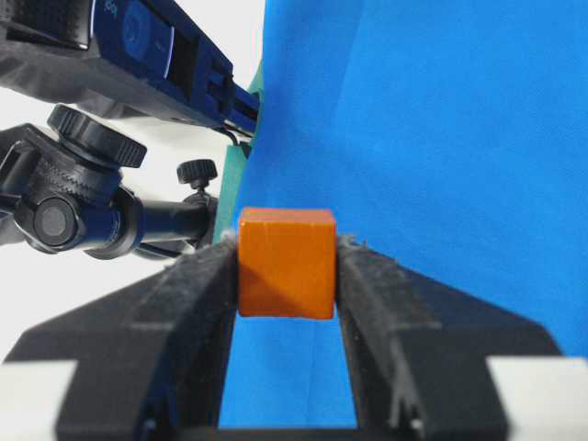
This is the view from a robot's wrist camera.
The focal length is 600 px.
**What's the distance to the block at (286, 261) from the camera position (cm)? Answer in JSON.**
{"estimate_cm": 14.2}

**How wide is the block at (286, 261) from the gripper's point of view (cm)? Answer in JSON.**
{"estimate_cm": 2.3}

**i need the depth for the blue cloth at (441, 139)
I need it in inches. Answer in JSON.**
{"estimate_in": 14.3}

